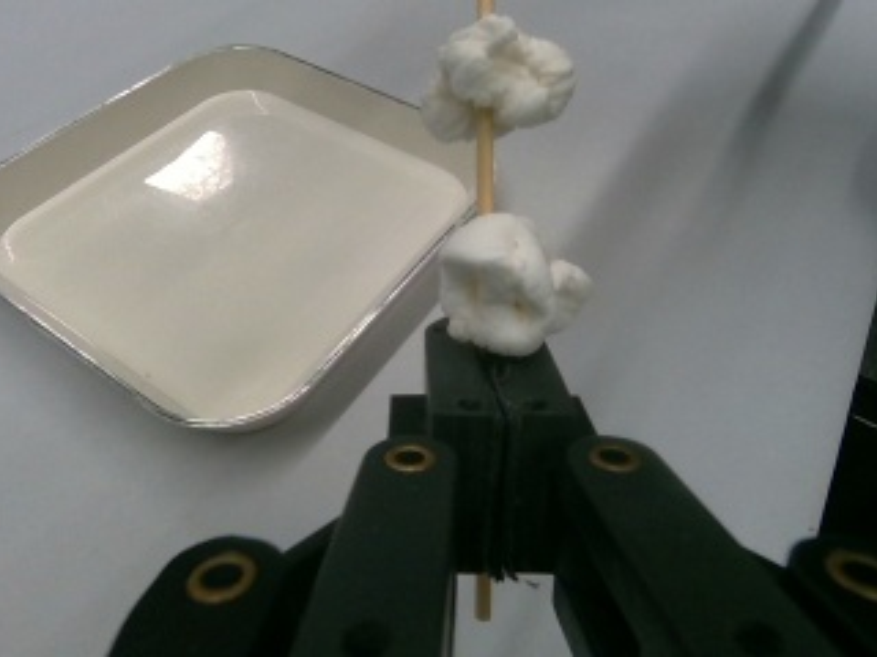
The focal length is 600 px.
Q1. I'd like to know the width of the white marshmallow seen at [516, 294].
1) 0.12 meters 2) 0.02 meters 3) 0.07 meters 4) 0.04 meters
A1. 2) 0.02 meters

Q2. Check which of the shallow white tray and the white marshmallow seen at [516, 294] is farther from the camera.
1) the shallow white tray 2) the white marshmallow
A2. 1) the shallow white tray

